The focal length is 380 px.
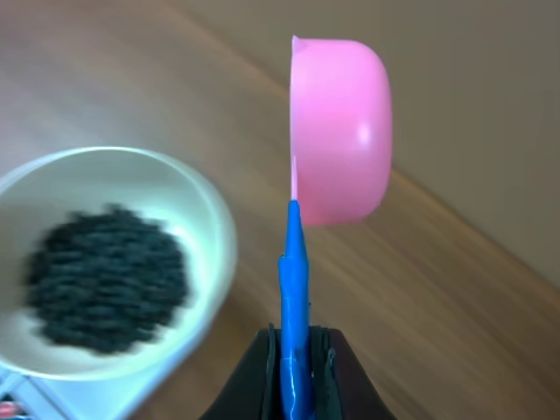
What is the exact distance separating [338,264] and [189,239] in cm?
15.9

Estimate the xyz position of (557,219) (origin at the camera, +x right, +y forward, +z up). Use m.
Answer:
(0.294, 0.381, -0.010)

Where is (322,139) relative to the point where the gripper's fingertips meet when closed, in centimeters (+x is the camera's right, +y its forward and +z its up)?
(0.9, 3.1, 5.8)

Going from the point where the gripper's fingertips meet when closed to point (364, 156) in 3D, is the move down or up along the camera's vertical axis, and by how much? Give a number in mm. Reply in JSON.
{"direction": "up", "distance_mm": 53}

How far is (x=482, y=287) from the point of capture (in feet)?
1.358

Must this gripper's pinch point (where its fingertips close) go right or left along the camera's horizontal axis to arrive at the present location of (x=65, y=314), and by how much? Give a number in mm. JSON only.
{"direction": "left", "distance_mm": 160}

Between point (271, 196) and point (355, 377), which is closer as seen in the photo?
point (355, 377)

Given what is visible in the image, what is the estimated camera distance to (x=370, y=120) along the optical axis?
0.125 metres

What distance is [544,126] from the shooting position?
1.103ft

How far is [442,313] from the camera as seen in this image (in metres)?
0.390

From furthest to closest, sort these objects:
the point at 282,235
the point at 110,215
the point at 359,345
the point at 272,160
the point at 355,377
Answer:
the point at 272,160, the point at 282,235, the point at 359,345, the point at 110,215, the point at 355,377

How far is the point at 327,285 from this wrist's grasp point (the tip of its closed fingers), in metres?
0.295

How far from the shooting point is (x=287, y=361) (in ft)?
0.248

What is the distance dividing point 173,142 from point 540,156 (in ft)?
1.274

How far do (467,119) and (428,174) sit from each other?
0.298 ft

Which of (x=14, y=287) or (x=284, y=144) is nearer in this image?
(x=14, y=287)

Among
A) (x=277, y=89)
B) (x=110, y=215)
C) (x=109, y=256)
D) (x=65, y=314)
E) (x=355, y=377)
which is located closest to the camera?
(x=355, y=377)

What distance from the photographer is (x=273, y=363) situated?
0.251ft

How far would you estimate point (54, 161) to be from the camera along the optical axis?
289mm

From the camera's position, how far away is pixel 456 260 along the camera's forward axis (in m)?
0.426

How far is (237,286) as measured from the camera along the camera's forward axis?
1.207 ft

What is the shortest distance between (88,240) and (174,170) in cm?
9.1

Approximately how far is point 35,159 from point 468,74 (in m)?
0.442

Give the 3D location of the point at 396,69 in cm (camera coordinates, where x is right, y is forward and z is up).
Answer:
(12.6, 40.1, 15.2)

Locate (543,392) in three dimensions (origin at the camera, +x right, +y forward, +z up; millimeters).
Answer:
(267, 365, -185)

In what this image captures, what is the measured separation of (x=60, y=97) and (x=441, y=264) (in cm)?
47.6

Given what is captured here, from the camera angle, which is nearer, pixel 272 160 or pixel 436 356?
pixel 436 356
